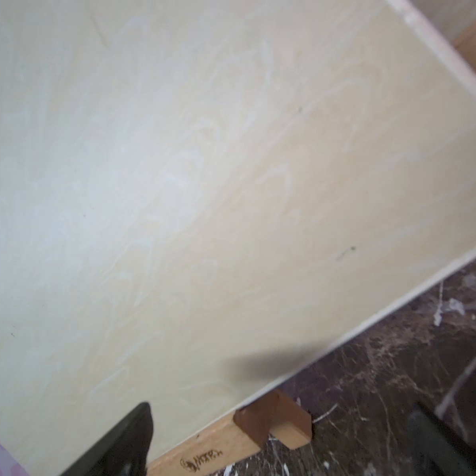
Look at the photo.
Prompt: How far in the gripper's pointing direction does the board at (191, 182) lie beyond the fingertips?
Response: 3.5 cm

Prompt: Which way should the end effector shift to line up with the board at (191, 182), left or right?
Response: left

